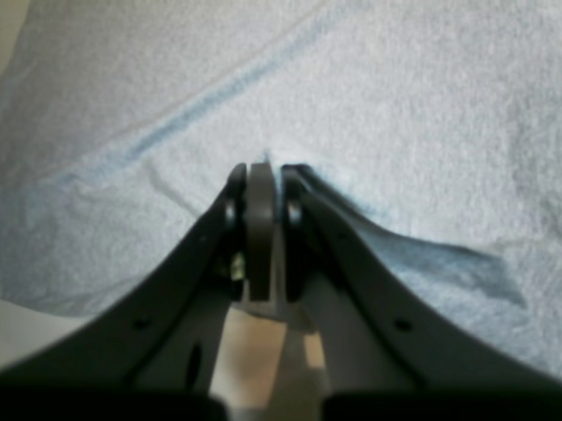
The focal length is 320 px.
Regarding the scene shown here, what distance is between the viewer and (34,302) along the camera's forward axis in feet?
1.04

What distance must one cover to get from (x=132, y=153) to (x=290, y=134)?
16.5 cm

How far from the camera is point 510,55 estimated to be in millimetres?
225

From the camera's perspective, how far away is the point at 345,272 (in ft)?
0.23

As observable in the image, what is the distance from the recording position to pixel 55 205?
13.28 inches

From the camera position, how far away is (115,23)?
1.217 ft

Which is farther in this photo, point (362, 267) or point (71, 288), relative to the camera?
point (71, 288)

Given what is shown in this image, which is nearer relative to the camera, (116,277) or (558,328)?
(558,328)

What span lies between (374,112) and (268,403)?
0.23 metres

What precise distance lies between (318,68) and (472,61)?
113mm

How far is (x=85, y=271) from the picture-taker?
30.6 cm

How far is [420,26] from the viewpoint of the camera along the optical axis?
25.2 cm

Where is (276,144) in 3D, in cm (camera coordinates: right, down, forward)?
(-0.4, -5.5, 26.9)

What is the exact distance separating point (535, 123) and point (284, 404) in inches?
9.90

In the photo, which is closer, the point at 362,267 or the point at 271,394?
the point at 362,267

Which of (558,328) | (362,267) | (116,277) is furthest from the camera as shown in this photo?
(116,277)

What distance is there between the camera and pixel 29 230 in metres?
0.34

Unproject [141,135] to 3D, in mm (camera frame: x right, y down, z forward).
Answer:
(-141, -76, 320)

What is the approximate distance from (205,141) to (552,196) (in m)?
0.26

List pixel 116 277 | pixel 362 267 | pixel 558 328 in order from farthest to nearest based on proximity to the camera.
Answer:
pixel 116 277
pixel 558 328
pixel 362 267

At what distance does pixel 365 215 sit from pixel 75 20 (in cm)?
43.6

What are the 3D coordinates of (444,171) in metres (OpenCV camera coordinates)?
(0.112, -0.027, 0.222)

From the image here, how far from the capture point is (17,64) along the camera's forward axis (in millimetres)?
419
